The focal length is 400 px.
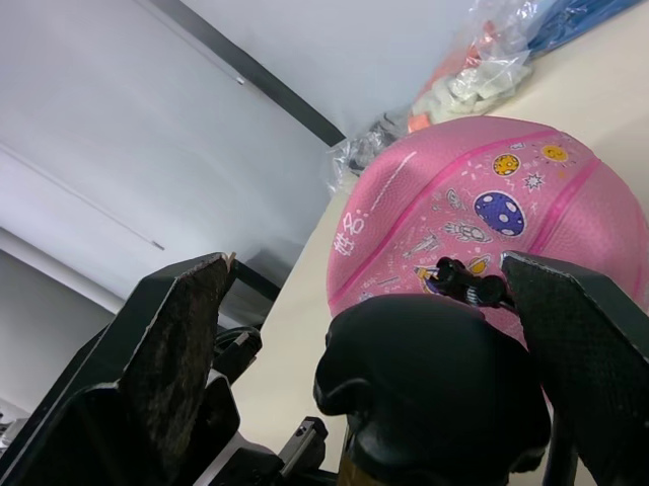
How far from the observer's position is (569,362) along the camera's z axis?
7.2cm

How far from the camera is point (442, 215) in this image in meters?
0.21

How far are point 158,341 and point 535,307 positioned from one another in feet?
0.24

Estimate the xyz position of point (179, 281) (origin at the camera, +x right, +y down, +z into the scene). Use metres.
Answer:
(-0.026, 0.008, 0.071)

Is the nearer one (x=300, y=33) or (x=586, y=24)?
(x=586, y=24)

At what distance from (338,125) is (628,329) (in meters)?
1.03

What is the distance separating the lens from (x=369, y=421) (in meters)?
0.07

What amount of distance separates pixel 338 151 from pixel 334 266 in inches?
22.96

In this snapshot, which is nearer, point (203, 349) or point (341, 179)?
point (203, 349)

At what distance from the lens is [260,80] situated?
1.04 m

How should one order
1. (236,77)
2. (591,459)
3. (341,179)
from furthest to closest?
(236,77) → (341,179) → (591,459)

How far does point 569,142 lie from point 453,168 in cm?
5.0

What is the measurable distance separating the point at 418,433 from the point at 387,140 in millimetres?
650

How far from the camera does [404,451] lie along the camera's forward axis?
6.5 cm

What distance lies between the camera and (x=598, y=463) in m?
0.07

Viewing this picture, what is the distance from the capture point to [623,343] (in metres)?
0.06

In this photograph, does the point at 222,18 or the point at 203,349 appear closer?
the point at 203,349

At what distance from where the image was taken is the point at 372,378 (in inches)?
2.79

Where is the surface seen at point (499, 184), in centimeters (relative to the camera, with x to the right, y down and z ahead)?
(7.9, -2.5, 17.8)

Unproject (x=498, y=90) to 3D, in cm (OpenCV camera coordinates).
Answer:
(21.6, -18.5, 48.5)

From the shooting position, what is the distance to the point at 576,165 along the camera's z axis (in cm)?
15.9

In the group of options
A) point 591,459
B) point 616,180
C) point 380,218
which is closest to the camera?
point 591,459

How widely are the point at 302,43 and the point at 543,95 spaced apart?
0.63 meters
